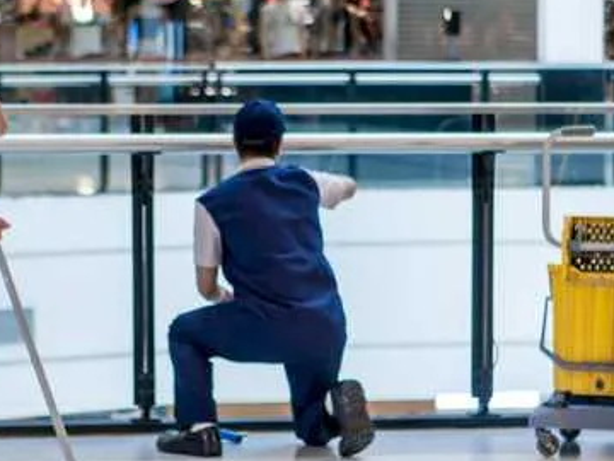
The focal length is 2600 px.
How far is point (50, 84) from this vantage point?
59.1ft

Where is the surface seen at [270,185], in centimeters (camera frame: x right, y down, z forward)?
(-11, -14, 786)

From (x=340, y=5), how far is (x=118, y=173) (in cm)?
1790

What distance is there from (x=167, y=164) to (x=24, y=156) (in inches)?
48.7

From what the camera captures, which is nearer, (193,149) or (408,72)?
(193,149)

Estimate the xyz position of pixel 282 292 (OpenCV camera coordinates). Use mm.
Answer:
(-75, 188, 7847)

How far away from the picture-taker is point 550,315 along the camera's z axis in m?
8.52

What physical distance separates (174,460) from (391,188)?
8.75 ft

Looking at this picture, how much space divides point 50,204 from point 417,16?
55.4ft

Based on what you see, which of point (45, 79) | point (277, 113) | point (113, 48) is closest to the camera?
point (277, 113)

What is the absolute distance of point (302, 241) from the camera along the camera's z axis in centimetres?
792

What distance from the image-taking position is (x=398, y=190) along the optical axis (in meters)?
9.95

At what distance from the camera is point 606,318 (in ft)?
25.7

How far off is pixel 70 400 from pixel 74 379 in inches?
6.6

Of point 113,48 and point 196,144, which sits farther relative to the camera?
point 113,48

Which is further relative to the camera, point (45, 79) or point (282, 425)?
point (45, 79)

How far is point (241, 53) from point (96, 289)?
56.4ft

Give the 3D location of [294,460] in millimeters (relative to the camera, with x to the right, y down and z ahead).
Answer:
(-39, 693, 7859)

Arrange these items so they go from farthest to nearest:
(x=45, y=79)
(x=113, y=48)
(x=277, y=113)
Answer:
(x=113, y=48) > (x=45, y=79) > (x=277, y=113)

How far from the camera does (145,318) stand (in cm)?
867

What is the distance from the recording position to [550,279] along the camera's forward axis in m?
8.03

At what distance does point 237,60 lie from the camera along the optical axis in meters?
26.2

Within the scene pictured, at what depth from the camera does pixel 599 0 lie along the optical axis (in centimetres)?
2382
